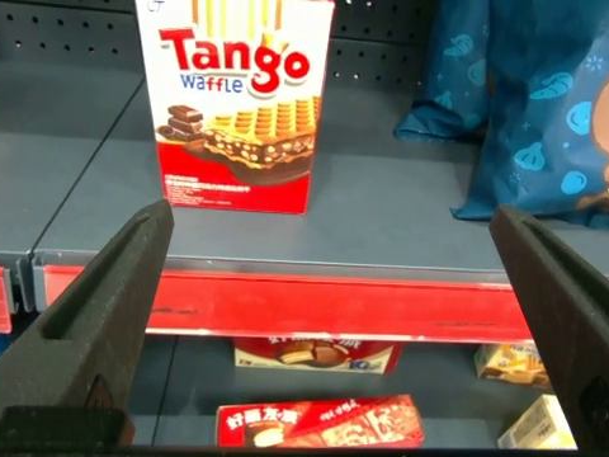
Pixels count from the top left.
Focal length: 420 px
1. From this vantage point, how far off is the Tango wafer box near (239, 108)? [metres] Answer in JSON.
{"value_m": 0.267}
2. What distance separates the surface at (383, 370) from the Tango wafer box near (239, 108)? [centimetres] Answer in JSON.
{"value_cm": 57.2}
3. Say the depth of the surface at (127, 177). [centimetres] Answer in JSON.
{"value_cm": 33.7}
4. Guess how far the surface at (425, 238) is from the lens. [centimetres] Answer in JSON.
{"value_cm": 30.8}
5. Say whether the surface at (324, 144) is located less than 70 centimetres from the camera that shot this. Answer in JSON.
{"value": true}
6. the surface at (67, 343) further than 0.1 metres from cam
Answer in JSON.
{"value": false}
